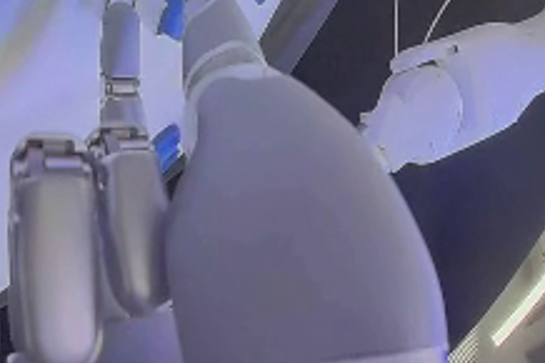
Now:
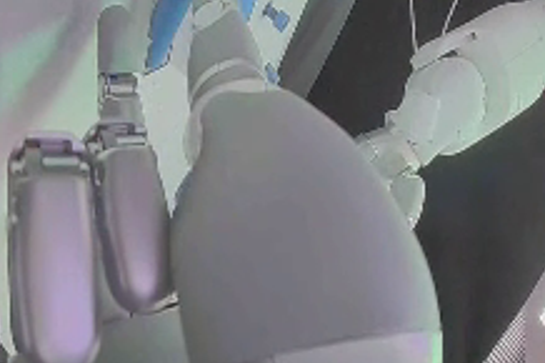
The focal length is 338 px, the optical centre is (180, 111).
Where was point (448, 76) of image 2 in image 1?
[426, 85]
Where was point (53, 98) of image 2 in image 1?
[10, 29]
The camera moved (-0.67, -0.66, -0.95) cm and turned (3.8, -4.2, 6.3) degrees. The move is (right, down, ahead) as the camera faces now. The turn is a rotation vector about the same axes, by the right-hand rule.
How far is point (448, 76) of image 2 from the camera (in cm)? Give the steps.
In image 1: (426, 85)
Lens distortion: too large to triangulate
Depth ≈ 31.4 cm
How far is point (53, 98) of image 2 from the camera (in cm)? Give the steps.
In image 1: (10, 29)
Lens distortion: too large to triangulate
Depth ≈ 14.4 cm
